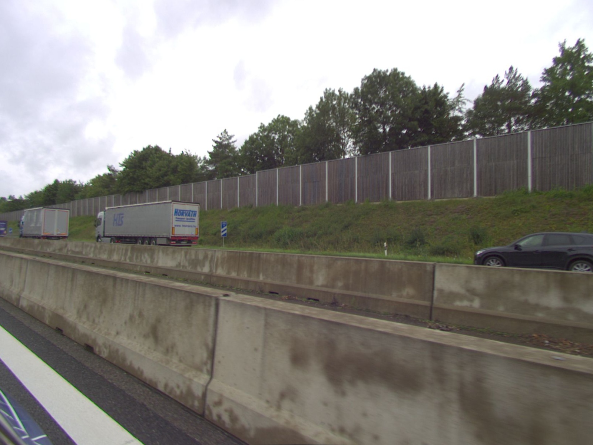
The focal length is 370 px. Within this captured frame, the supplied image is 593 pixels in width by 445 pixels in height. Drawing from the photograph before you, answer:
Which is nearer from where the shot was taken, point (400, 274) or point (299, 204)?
point (400, 274)

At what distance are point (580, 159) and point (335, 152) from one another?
75.1 ft

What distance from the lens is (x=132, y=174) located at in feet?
244

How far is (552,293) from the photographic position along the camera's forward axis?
478 cm

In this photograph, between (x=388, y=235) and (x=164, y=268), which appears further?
(x=388, y=235)

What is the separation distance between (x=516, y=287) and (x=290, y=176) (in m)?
41.3

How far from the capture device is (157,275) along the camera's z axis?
11.6m

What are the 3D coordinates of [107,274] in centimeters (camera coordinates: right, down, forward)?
(-620, 166, 1225)

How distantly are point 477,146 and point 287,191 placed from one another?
22551 mm

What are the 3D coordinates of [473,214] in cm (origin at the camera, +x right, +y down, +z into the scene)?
(1370, -62, 2845)

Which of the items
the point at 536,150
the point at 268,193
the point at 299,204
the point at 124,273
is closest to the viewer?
the point at 124,273

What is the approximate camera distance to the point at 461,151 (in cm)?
3194

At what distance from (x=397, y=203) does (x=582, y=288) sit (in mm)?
31056

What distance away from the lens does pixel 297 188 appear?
148ft

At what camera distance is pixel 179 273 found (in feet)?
35.7

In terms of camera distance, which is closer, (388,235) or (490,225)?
(490,225)

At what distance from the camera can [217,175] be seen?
63.7m

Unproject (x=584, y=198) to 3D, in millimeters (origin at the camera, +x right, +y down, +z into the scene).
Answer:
(19470, -1605, 24718)

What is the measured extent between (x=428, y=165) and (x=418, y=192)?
2.51m

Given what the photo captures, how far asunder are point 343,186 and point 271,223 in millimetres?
8850

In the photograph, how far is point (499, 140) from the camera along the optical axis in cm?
2993

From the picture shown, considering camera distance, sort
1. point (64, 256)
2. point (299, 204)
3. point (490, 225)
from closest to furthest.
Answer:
point (64, 256) < point (490, 225) < point (299, 204)

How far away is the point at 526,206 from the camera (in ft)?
86.5
